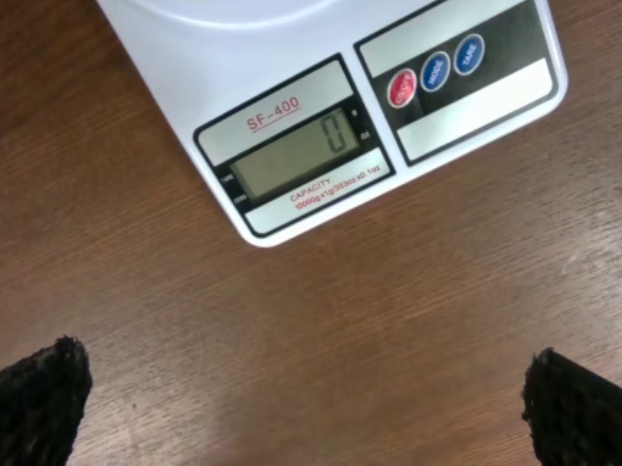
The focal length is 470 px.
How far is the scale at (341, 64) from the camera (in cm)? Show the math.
Actual size ≈ 16.5 cm
Edge pixels: (154, 97), (562, 97)
Size in the image = 562 - 154 = 408 px
Depth = focal length × actual size / size in the image = 470 × 16.5 / 408 = 19.0 cm
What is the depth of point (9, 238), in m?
0.23
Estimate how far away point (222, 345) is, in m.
0.24
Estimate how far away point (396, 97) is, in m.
0.19
